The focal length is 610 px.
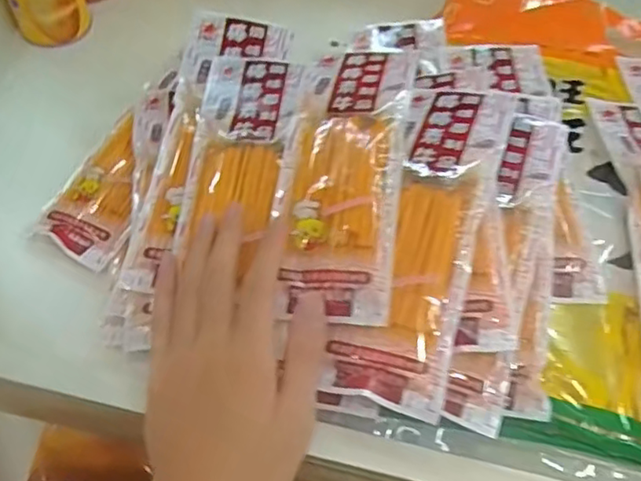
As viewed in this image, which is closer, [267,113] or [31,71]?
[267,113]

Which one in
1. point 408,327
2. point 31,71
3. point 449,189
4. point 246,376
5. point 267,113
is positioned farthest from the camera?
point 31,71

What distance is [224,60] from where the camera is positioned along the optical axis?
475 millimetres

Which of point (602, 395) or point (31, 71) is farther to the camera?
point (31, 71)

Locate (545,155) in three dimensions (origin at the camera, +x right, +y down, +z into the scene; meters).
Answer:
(0.155, -0.059, 0.423)

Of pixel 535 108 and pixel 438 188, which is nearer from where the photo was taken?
pixel 438 188

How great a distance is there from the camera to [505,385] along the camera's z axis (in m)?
0.35

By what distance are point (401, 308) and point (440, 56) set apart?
0.821ft

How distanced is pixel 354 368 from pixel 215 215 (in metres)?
0.13

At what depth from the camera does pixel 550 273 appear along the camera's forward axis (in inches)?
15.34

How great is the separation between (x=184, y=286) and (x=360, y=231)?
0.356ft

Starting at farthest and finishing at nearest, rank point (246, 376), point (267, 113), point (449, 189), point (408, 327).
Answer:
point (267, 113) → point (449, 189) → point (408, 327) → point (246, 376)

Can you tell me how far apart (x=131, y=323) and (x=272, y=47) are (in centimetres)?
23.7

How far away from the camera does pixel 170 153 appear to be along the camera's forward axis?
437mm

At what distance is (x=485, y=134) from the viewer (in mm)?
397

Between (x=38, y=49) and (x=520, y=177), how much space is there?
0.46m

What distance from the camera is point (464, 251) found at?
36.2 cm

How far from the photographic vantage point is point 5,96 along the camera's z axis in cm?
56.3

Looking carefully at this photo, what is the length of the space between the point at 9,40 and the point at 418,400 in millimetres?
501

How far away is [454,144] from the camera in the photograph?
0.40 meters

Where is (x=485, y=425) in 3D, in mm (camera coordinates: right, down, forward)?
(90, 101, 336)

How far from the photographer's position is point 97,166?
480 mm

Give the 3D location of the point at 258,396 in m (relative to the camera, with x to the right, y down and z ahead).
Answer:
(-0.031, 0.078, 0.308)
